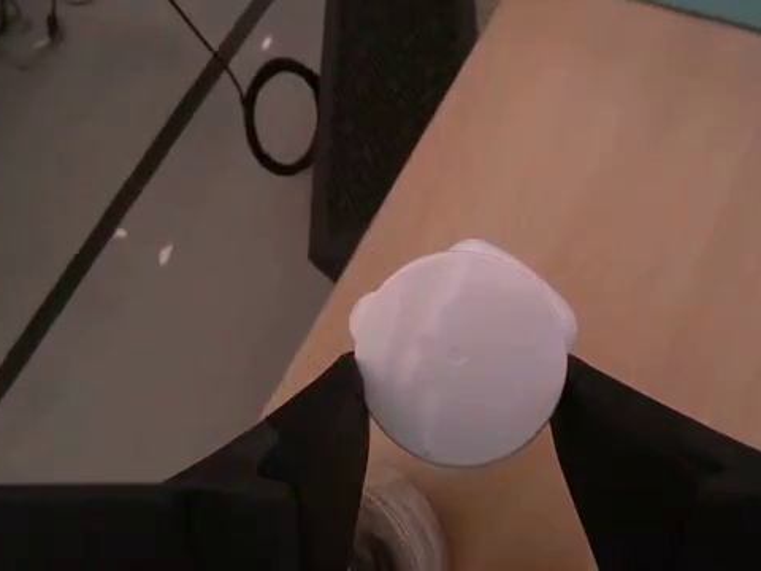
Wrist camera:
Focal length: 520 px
Question: Find the true width of the white cap. I need it in metres.
Answer: It's about 0.041 m across.

Question: How far off is the white cap from whoever took this picture in metres?
Answer: That's 0.097 m.

